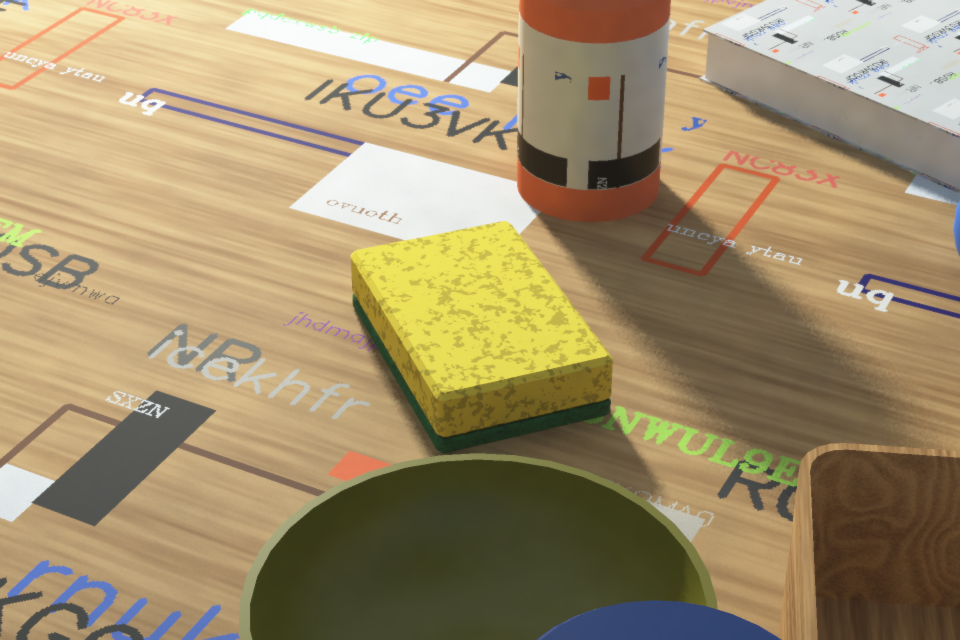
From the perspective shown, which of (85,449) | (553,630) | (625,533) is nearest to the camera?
(553,630)

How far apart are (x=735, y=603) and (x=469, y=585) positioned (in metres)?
0.082

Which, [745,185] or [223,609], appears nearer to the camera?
[223,609]

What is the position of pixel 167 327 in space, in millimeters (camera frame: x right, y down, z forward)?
(-116, 3, 700)

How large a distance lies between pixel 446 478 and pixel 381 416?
8.5cm

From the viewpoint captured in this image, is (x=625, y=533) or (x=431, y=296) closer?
(x=625, y=533)

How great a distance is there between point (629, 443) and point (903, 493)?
0.119 m

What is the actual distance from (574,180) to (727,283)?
76 millimetres

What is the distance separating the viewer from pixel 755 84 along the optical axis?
33.23 inches

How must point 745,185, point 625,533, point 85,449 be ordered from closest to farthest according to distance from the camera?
point 625,533 < point 85,449 < point 745,185

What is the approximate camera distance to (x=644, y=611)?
0.396 m

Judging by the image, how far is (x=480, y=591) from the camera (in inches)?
22.53

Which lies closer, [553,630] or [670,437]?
[553,630]

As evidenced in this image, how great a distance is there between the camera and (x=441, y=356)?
2.108 feet

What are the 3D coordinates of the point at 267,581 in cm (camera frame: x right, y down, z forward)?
(-6.0, 7.4, 53.6)

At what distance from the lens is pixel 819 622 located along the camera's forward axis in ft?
1.857

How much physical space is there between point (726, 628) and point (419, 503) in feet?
0.644

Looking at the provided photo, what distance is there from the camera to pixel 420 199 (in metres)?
0.777

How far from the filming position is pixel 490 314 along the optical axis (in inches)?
26.12

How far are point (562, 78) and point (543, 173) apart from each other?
45mm

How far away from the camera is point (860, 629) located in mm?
564

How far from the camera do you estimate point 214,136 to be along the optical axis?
0.822m

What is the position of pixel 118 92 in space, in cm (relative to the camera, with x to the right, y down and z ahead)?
(-16.4, -10.3, 85.6)
